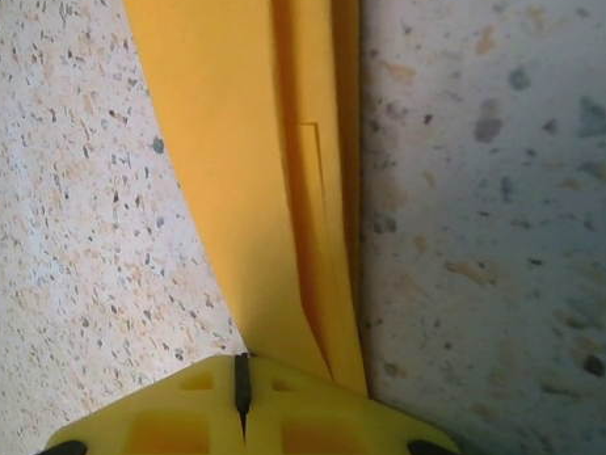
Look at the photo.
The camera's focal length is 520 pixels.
the paper plane @ 238,72 above/below tool axis (wrist cam): up: 5 centimeters
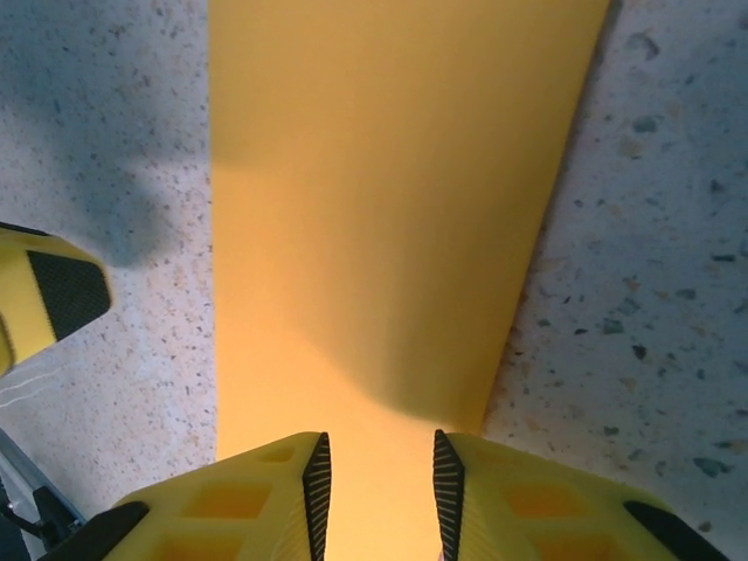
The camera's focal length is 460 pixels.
the paper @ 386,210 above/below tool axis (wrist cam): up: 4 centimeters
